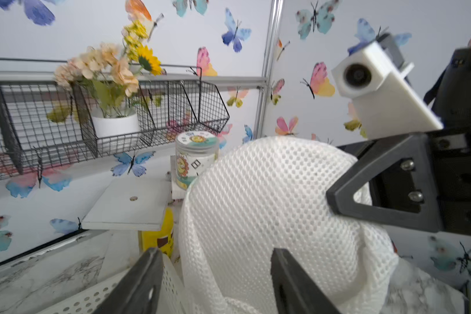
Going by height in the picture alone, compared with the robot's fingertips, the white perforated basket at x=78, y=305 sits lower.
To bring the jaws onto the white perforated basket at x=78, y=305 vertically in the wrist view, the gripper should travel 29.9 centimeters down.
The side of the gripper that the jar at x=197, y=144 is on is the left.
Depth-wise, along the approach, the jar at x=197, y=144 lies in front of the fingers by 24.8 centimeters.
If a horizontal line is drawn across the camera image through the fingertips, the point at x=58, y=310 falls below it.
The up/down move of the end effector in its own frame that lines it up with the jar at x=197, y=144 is 6.6 centimeters down.
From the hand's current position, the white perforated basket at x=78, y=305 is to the left.
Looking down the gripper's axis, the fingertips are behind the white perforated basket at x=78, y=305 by 12.5 centimeters.
